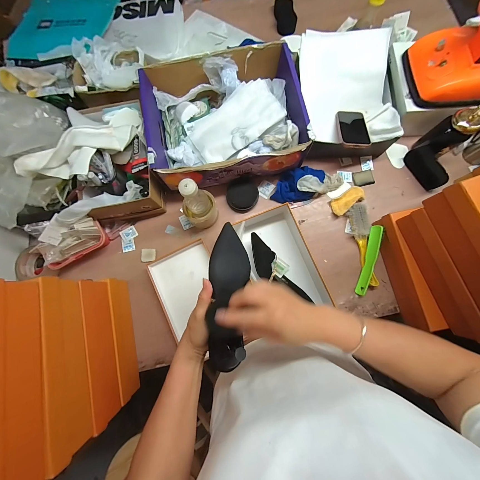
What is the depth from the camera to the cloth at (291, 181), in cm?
63.5
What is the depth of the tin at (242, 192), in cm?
63.8
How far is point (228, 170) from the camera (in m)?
0.552
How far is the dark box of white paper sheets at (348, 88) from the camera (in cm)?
63.3
